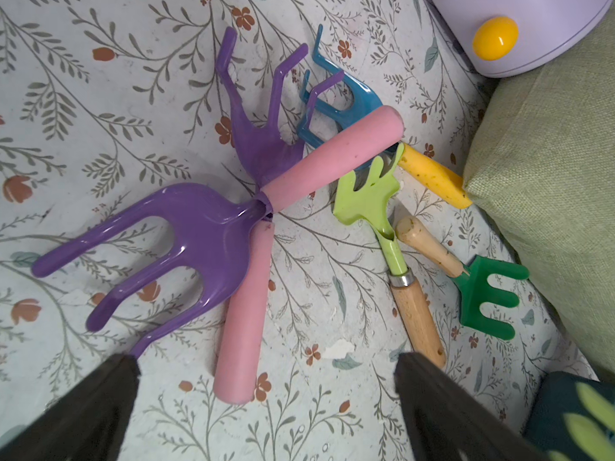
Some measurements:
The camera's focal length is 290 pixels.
**From the wrist camera view, how far is the yellow handle near 439,179 from the fingertips in mm?**
approx. 225 mm

